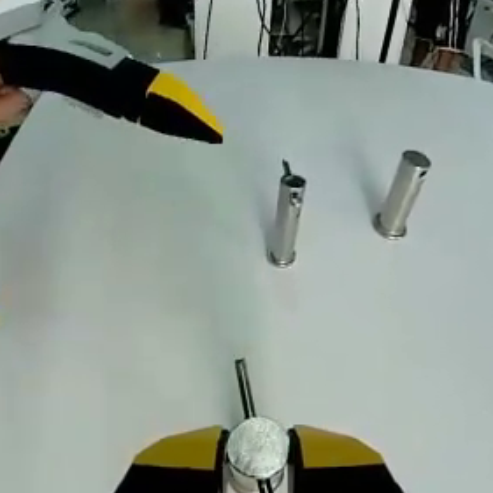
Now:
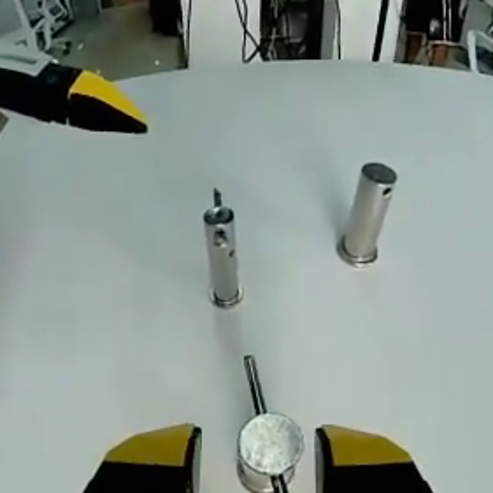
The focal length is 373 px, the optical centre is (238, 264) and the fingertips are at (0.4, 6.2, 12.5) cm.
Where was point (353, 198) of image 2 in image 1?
[392, 179]
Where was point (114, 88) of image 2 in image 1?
[190, 91]
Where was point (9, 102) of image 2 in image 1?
[77, 92]
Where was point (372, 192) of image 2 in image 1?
[410, 174]
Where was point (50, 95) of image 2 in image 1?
[124, 91]
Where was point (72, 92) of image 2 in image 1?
[150, 91]
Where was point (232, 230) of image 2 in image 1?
[303, 194]
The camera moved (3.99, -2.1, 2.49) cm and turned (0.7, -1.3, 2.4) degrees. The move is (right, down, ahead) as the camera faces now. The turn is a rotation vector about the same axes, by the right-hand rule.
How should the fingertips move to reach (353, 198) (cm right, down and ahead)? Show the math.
Match in image 1: (392, 179)
Lens distortion: too large to triangulate
Depth by eye: about 20.2 cm
Right of the camera: about 6.5 cm
Down from the camera: about -3.8 cm
From the fingertips = (right, down, depth) - fingertips = (6.5, -3.8, 20.2) - (0.4, 6.2, 12.5) = (6.1, -10.0, 7.7) cm
Would closing now pinch that exact spot? no
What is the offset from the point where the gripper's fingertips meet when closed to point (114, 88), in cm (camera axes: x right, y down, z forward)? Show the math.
Match in image 1: (190, 91)
Lens distortion: too large to triangulate
Depth by eye: about 17.4 cm
Right of the camera: about -6.6 cm
Down from the camera: about -9.4 cm
From the fingertips = (right, down, depth) - fingertips = (-6.6, -9.4, 17.4) - (0.4, 6.2, 12.5) = (-7.0, -15.6, 4.9) cm
Would closing now pinch that exact spot? no
